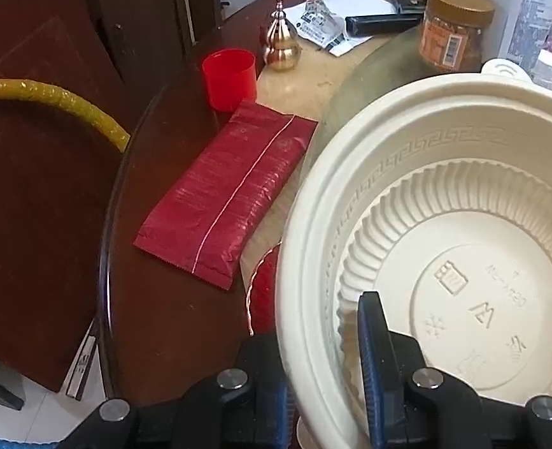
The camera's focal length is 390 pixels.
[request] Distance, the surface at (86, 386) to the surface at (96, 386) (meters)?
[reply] 0.036
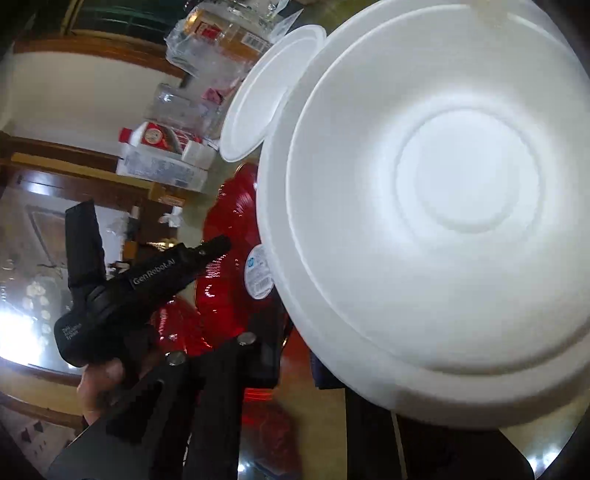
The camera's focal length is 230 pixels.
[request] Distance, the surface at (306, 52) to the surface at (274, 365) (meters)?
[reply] 0.192
